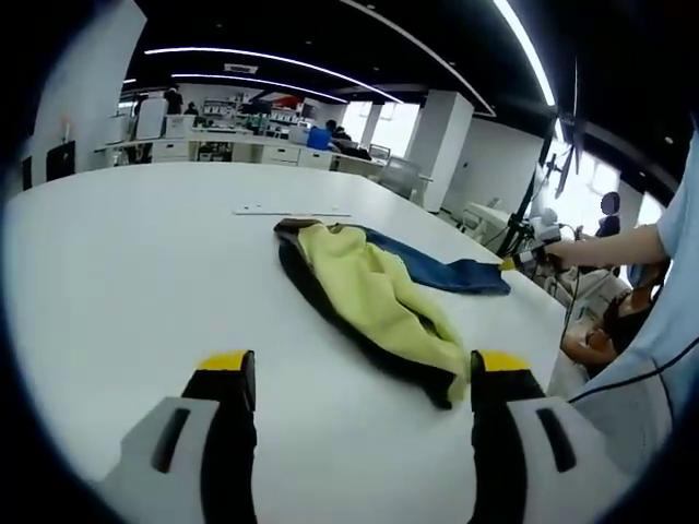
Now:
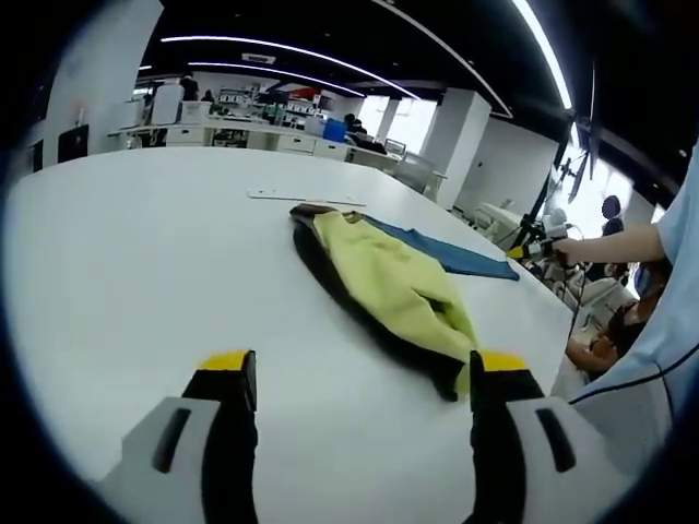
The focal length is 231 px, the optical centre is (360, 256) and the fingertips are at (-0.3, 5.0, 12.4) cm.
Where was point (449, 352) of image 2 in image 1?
[439, 364]
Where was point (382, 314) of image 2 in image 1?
[370, 330]
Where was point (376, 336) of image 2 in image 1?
[365, 352]
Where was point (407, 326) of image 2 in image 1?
[396, 341]
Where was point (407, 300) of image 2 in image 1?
[394, 314]
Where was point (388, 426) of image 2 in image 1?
[383, 437]
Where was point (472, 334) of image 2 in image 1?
[461, 344]
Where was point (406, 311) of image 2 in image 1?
[394, 325]
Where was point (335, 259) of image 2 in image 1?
[320, 274]
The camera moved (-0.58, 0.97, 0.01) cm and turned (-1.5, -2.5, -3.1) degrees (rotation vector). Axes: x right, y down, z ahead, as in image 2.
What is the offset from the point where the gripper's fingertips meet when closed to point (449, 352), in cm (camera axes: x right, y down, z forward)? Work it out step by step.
Same point in image 1: (439, 364)
Lens distortion: too large to triangulate
Depth ~ 18.1 cm
Right of the camera ~ 7.9 cm
Down from the camera ~ 8.6 cm
Offset = (right, down, depth) - fingertips = (7.9, 8.6, 18.1) - (-0.3, 5.0, 12.4) = (8.2, 3.6, 5.7) cm
Would the fingertips close on that exact spot? no
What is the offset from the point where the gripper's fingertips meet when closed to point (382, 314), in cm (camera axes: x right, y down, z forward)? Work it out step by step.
Same point in image 1: (370, 330)
Lens distortion: small
With the camera's turn undone = (370, 330) rotated by (1.5, 2.5, 3.1) degrees = (376, 324)
Shift in y = 324 - 314 = 10 px
Pixels from centre = 324 - 256 = 68 px
Depth = (focal length * move down - pixels from centre * move ahead) / shift = (231 * 0.97 - 68 * 0.01) / 10 = (224.07 - 0.68) / 10 = 223.39 / 10 = 22.3 cm
Right of the camera ~ 2.2 cm
Down from the camera ~ 5.8 cm
Offset = (right, down, depth) - fingertips = (2.2, 5.8, 22.3) - (-0.3, 5.0, 12.4) = (2.5, 0.8, 9.9) cm
Would the fingertips close on that exact spot? no
